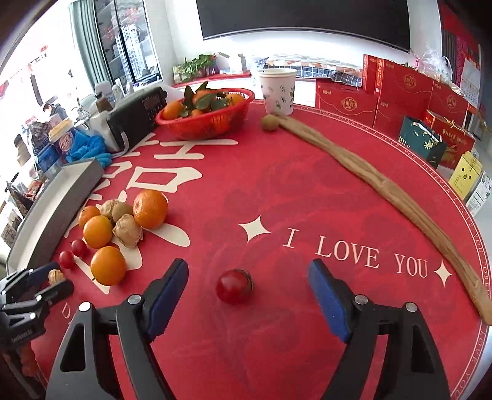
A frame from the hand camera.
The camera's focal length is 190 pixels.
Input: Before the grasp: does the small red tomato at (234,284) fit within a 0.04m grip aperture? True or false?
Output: true
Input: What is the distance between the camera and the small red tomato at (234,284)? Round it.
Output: 11cm or so.
